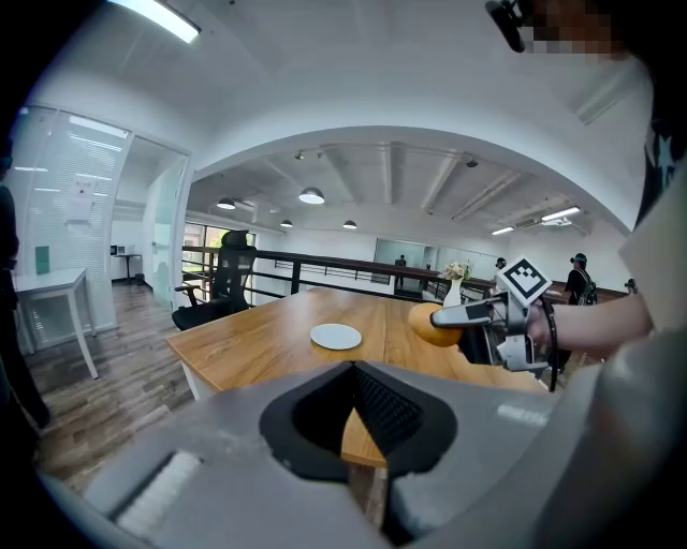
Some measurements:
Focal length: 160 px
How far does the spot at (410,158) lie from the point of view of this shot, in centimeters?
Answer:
317.4 centimeters
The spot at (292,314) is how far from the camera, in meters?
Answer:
0.601 meters
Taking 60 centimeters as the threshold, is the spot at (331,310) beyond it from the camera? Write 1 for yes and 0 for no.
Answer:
1
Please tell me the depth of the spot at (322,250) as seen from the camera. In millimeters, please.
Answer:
6721 millimeters
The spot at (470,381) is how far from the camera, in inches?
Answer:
11.7 inches
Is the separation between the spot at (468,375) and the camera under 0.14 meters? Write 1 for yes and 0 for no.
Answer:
0
